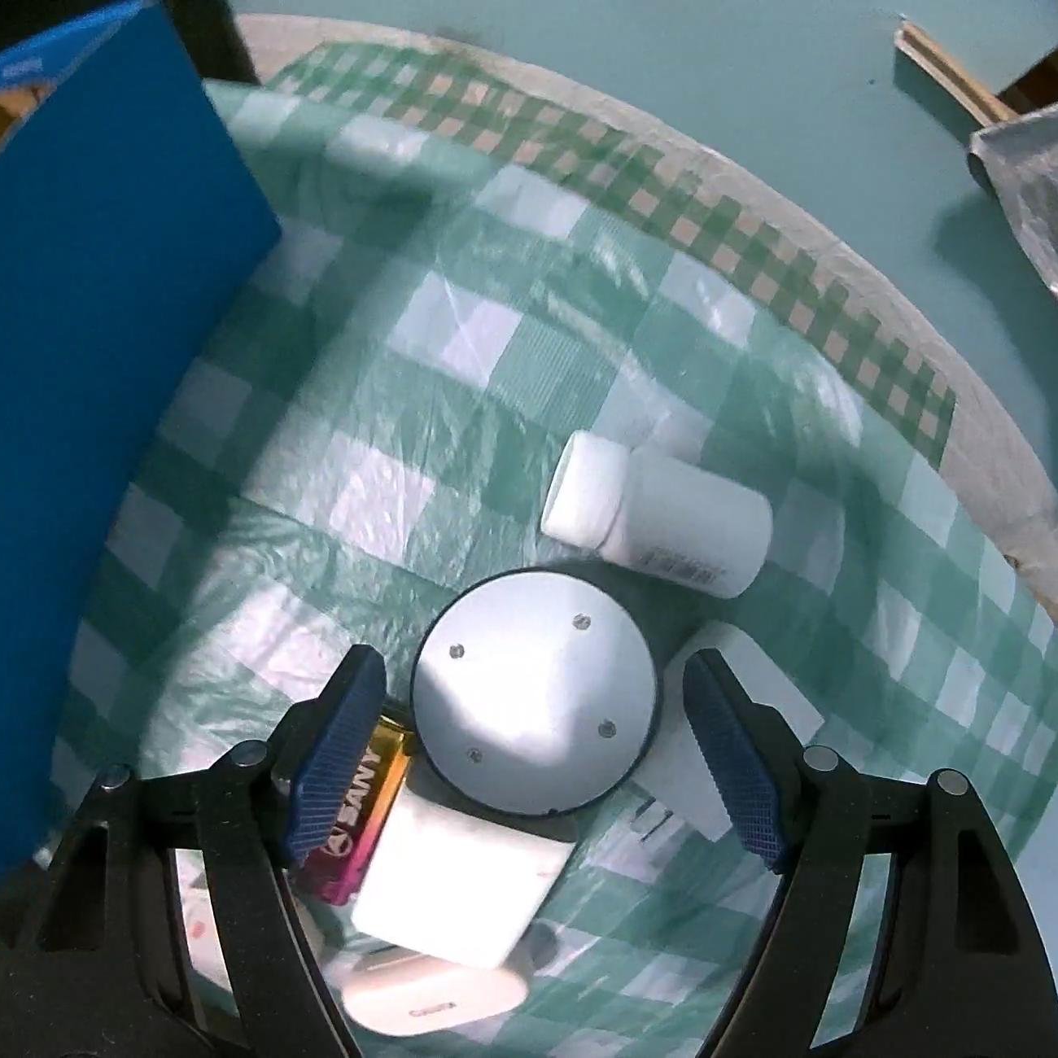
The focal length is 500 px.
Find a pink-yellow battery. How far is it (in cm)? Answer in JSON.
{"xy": [357, 822], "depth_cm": 12.3}
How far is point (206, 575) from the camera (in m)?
0.14
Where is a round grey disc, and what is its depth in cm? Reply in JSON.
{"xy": [534, 692], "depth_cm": 11.1}
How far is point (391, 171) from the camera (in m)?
0.15
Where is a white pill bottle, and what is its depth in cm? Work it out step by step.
Pixel: (657, 513)
Opposite edges: (639, 573), (679, 460)
Apparent span = √((679 - 639)² + (573 - 460)²) = 120 px
Real span ≈ 3.1 cm
Distance = focal length × real span / apparent span = 500 × 3.1 / 120 = 12.9 cm
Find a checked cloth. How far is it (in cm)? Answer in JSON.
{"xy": [470, 368], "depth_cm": 14.7}
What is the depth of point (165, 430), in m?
0.14
